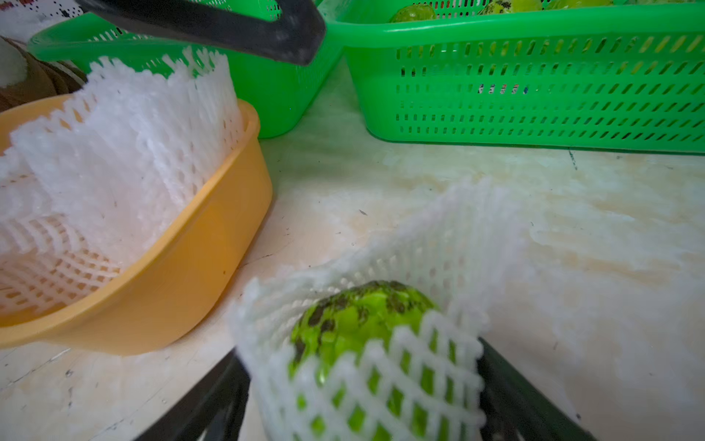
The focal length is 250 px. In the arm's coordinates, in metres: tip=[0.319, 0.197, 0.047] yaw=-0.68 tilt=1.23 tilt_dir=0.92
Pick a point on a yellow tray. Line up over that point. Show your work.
Yellow tray: at (150, 305)
Going straight down, the gripper lands at: (356, 357)
Error right in the picture ≈ -0.090 m
Error up in the picture ≈ 0.019 m
Picture right, in the arm's axes = (cos(yaw), sin(yaw)) = (cos(-0.68), sin(-0.68)) = (0.778, -0.629)
Picture up, in the arm's axes = (-sin(yaw), cos(yaw)) = (0.629, 0.778)
Move = error right * picture right + error up * picture up = -0.090 * (0.778, -0.629) + 0.019 * (0.629, 0.778) = (-0.058, 0.071) m
New position = tip + move = (0.319, 0.197) + (-0.058, 0.071) = (0.261, 0.268) m
Distance to move = sqrt((-0.058)^2 + 0.071^2) = 0.092 m
Lined up to begin with (within 0.02 m)? 0.092 >= 0.02, so no
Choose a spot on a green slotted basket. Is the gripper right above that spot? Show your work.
Green slotted basket: at (591, 77)
Going straight down, the gripper lands at: (356, 357)
Error right in the picture ≈ 0.153 m
Error up in the picture ≈ 0.140 m
Picture right, in the arm's axes = (cos(yaw), sin(yaw)) = (cos(-0.68), sin(-0.68)) = (0.778, -0.629)
Picture up, in the arm's axes = (-sin(yaw), cos(yaw)) = (0.629, 0.778)
Move = error right * picture right + error up * picture up = 0.153 * (0.778, -0.629) + 0.140 * (0.629, 0.778) = (0.207, 0.013) m
New position = tip + move = (0.319, 0.197) + (0.207, 0.013) = (0.526, 0.210) m
Distance to move = sqrt(0.207^2 + 0.013^2) = 0.207 m
Lined up (within 0.02 m)? 0.207 >= 0.02, so no
